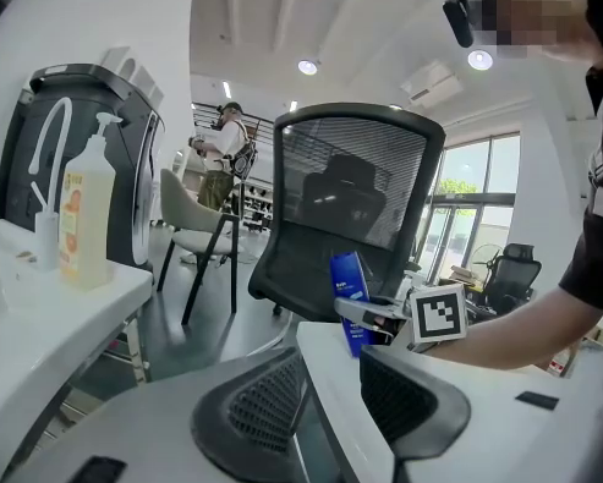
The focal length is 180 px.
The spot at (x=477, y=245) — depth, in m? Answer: approx. 3.047 meters
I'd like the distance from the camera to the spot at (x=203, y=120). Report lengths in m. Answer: approx. 5.137 meters
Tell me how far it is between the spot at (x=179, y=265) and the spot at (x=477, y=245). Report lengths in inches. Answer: approx. 207.0 inches
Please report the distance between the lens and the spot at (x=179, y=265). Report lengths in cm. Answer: approx. 161.7 centimeters
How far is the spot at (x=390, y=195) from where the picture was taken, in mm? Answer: approx. 410 millimeters
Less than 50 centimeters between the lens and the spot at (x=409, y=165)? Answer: yes
